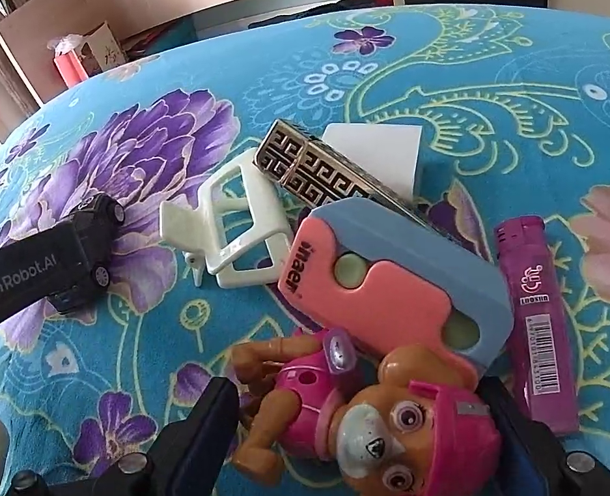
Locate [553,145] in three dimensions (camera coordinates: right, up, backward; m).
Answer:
(0.118, 0.053, -0.162)

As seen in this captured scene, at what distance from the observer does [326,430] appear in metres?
0.089

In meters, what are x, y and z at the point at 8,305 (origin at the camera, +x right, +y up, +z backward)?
(-0.132, -0.021, -0.139)

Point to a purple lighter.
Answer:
[540,314]

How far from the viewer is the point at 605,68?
0.600ft

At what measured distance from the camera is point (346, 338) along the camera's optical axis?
0.338 feet

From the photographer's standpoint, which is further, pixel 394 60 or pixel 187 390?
pixel 394 60

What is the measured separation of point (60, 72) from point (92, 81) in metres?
1.008

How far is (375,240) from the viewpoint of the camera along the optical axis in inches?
4.22

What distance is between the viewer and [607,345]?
10.2 centimetres

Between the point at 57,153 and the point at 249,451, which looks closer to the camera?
the point at 249,451

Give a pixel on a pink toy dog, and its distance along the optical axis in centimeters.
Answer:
(354, 428), 8.1 centimeters

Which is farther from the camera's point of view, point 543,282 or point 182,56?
point 182,56

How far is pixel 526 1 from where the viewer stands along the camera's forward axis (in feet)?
2.824

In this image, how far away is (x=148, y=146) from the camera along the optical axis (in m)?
0.250

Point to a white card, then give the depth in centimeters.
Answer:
[377,151], 15.3 centimeters

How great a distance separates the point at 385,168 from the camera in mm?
147

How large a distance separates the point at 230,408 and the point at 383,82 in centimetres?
19.3

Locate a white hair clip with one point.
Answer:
(237, 229)

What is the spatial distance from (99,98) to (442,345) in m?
0.390

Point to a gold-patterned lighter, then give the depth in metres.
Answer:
(315,171), 0.137 metres

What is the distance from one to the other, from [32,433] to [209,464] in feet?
0.396
